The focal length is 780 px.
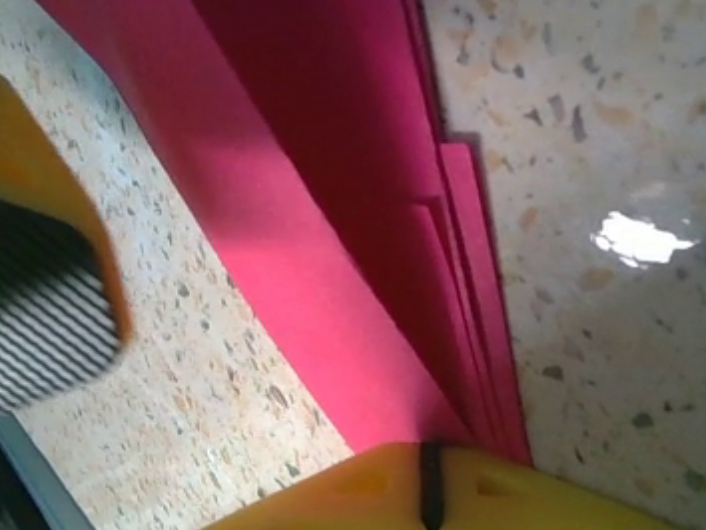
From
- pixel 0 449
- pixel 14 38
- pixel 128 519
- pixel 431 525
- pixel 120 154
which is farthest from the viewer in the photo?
pixel 0 449

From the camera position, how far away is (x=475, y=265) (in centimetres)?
7.8

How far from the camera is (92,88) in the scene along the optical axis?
0.148 metres

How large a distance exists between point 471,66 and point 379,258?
2.6 cm

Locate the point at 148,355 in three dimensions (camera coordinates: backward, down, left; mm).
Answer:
(-174, 19, 43)

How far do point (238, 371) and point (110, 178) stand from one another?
1.92 inches

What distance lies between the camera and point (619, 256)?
6.5cm

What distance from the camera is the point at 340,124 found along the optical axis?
0.085 m

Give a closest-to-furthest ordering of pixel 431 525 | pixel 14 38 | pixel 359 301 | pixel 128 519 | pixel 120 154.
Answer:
pixel 431 525, pixel 359 301, pixel 120 154, pixel 14 38, pixel 128 519

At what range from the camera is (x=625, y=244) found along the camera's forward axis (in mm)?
64

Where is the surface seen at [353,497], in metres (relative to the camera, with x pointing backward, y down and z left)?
(-0.078, 0.022, 0.000)

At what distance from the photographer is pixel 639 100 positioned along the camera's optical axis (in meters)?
0.058

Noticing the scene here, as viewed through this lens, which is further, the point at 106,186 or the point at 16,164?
the point at 106,186

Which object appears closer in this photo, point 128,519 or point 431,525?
point 431,525

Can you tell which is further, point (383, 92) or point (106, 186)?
point (106, 186)

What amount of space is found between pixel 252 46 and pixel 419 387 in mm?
44

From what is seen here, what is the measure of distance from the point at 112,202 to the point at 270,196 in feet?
0.235

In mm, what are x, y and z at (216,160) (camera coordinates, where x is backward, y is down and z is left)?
(-103, -14, 18)

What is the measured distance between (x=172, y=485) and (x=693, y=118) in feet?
0.535

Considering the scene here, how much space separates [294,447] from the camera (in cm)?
13.0

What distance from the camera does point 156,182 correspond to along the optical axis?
0.139 m

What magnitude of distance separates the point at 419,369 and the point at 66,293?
0.038 meters

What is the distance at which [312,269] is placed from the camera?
0.099 meters
